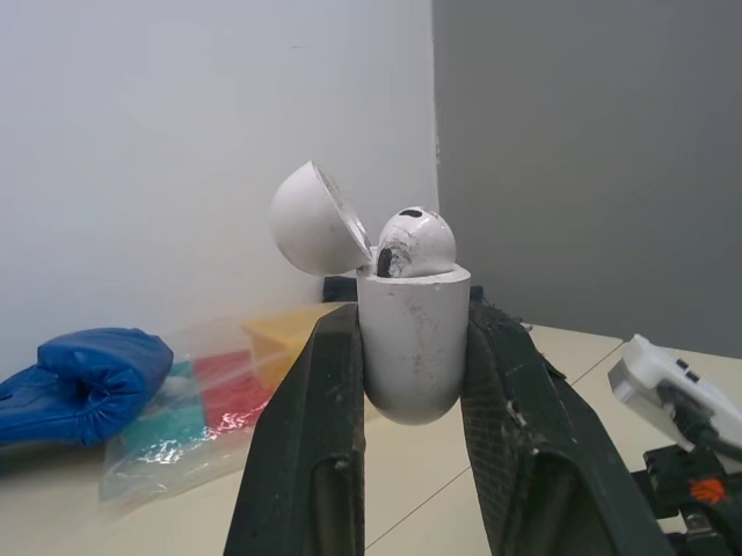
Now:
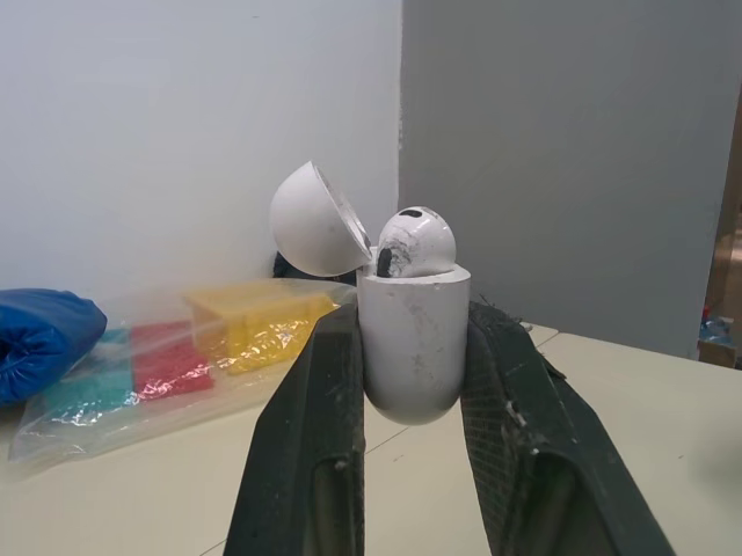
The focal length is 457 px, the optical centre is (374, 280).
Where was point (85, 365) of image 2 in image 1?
[158, 402]
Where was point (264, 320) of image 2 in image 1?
hidden
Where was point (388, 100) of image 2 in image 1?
[423, 116]
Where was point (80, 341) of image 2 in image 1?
[153, 378]
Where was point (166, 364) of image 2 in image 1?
[239, 397]
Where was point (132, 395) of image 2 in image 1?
[208, 431]
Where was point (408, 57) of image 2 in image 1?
[439, 72]
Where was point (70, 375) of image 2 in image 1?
[146, 414]
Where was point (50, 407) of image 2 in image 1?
[132, 446]
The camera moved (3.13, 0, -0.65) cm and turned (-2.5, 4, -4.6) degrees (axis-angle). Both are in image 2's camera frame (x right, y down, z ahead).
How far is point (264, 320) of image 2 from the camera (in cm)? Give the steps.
In image 1: hidden, so can't triangulate
Depth by eye ≈ 50.7 cm
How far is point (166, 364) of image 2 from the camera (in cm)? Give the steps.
In image 1: (239, 397)
Lens distortion: small
With the camera's turn undone = (239, 397) rotated by (2.5, -4, 4.6) degrees = (197, 366)
Shift in x = 197 − 166 = 31 px
Pixels from centre = 197 − 374 = -177 px
Depth = (focal length × move right − pixels from centre × move ahead) / shift = (457 × 3.13 − (-177) × (-0.65)) / 31 = (1430.41 − 115.05) / 31 = 1315.36 / 31 = 42.4 cm
